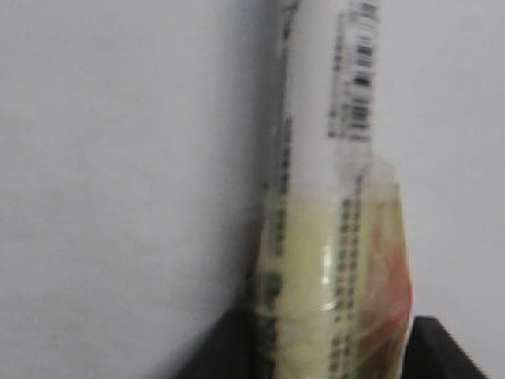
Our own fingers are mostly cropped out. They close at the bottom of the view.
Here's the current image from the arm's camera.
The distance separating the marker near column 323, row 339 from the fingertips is 1 inch.
